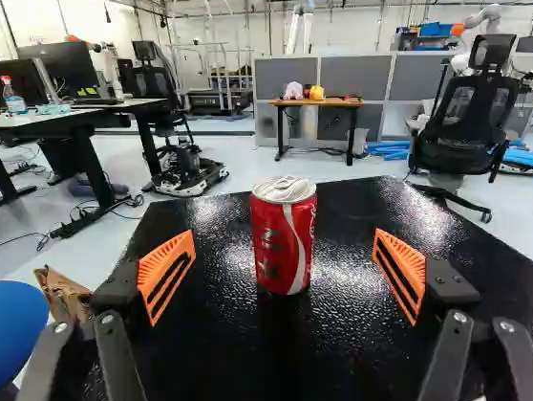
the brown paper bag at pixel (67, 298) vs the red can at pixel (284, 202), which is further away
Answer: the brown paper bag
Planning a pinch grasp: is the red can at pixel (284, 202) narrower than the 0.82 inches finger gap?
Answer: nope
